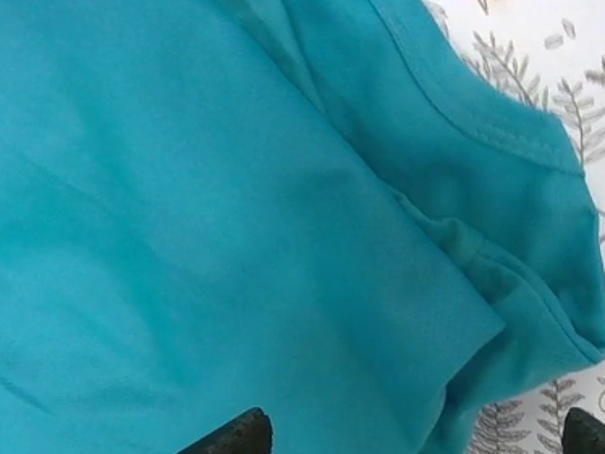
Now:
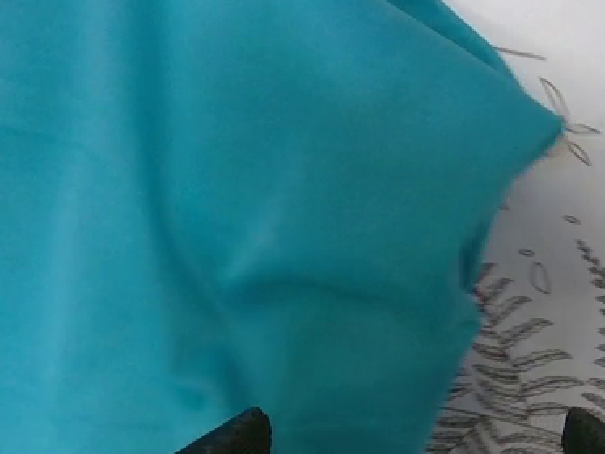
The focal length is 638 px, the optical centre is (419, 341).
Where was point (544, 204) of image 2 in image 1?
out of view
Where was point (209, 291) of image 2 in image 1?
[364, 350]
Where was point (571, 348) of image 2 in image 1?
out of view
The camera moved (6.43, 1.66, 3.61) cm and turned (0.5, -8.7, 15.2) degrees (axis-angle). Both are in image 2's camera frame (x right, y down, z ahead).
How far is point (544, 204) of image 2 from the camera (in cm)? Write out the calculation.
In image 1: out of view, so can't triangulate
Depth by eye: about 15.5 cm
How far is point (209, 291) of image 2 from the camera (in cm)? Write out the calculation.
In image 1: (364, 350)
Lens distortion: small
Without the rotation = (364, 350) rotated by (-0.5, 8.7, -15.2) degrees = (465, 357)
Shift in x = 465 - 209 = 256 px
Pixels from centre = 465 - 419 = 46 px
Depth = (focal length * move right - pixels from centre * move ahead) / shift = (638 * 6.43 - 46 * 3.61) / 256 = (4102.34 - 166.06) / 256 = 3936.28 / 256 = 15.4 cm
